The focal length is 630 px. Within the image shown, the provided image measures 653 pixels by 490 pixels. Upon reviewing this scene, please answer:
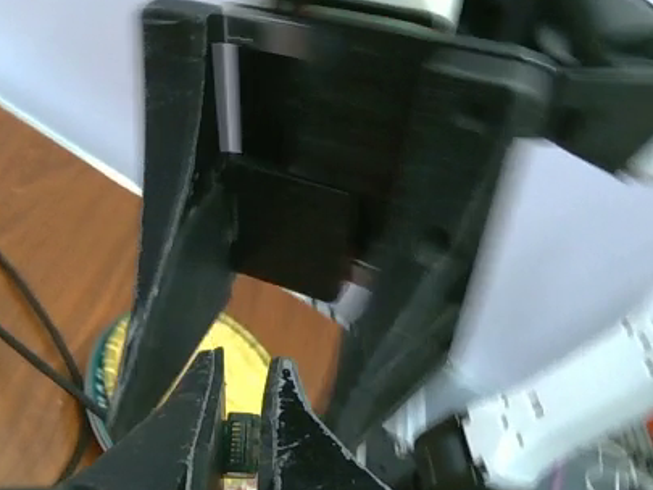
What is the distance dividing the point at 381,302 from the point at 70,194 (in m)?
0.563

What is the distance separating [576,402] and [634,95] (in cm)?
29.0

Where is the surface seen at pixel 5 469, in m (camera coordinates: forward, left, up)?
(0.422, 0.227, -0.159)

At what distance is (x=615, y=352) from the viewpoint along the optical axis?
0.449 m

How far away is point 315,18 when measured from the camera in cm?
16.0

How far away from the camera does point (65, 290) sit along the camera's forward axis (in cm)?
55.8

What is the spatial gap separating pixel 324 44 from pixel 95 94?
63.0 cm

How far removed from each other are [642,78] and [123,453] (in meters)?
0.220

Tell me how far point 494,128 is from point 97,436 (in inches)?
16.18

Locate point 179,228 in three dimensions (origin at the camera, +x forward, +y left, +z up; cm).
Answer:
(17.1, 4.1, 0.5)

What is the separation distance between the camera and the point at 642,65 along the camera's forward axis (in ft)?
0.761

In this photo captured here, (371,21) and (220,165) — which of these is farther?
(220,165)

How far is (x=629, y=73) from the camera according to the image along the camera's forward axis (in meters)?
0.228

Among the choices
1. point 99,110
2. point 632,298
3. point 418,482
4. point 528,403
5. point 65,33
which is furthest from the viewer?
point 632,298

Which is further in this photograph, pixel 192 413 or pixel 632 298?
pixel 632 298

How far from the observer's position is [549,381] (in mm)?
481

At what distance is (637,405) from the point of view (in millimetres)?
438

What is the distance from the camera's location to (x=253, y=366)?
1.957 feet

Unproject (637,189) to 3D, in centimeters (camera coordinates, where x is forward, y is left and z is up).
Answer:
(71.0, -33.8, 6.0)

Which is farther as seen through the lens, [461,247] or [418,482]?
[418,482]

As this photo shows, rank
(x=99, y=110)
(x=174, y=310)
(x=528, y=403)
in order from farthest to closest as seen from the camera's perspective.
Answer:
(x=99, y=110)
(x=528, y=403)
(x=174, y=310)

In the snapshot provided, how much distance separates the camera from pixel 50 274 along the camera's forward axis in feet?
1.833

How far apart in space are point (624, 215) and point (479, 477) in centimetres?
38.0
